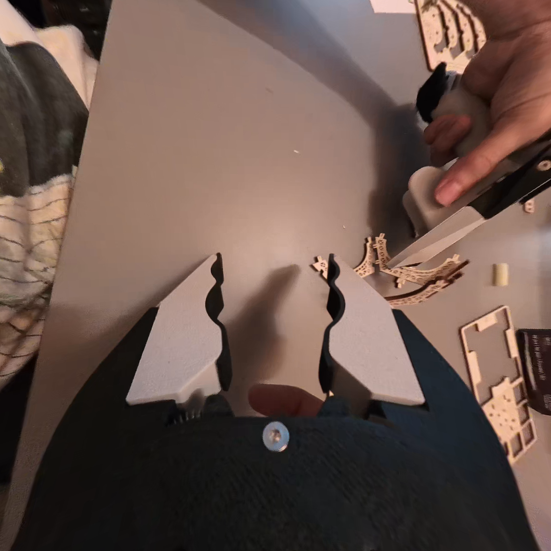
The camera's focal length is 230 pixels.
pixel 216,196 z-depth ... 6 inches
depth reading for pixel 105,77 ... 5 inches
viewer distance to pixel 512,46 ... 6 inches
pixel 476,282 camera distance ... 10 inches
